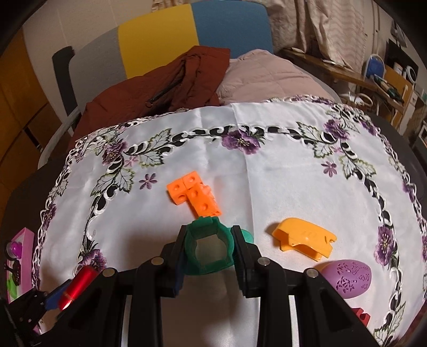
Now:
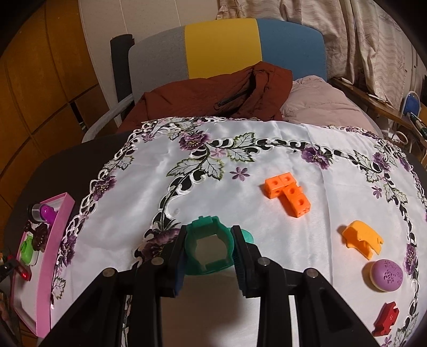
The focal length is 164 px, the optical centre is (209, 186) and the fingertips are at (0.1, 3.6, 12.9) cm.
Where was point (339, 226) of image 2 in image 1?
[270, 224]
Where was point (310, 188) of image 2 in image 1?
[229, 182]
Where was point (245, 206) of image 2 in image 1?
[150, 218]
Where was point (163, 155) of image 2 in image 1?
[89, 174]
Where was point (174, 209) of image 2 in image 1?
[92, 231]
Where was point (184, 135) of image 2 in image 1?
[106, 147]
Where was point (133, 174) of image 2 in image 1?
[67, 199]
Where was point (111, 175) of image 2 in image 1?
[53, 203]
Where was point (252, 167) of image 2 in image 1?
[161, 170]
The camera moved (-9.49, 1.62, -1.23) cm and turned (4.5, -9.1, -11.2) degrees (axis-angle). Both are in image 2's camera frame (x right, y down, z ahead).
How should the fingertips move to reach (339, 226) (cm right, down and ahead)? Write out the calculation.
In image 1: (270, 224)
Lens distortion: too large to triangulate
Depth by eye: about 16.4 cm
Right of the camera: about 17.4 cm
Down from the camera: about 5.3 cm
Offset = (right, down, depth) - fingertips = (17.4, 5.3, 16.4) - (0.1, 3.6, 12.9) = (17.3, 1.7, 3.5) cm
Is that point where the fingertips would close? no
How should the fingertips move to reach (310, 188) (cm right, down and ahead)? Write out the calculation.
In image 1: (229, 182)
Lens distortion: too large to triangulate
Depth by eye: about 21.0 cm
Right of the camera: about 14.8 cm
Down from the camera: about 0.3 cm
Offset = (right, down, depth) - fingertips = (14.8, 0.3, 21.0) - (0.1, 3.6, 12.9) = (14.7, -3.3, 8.1) cm
Is that point where the fingertips would close? no
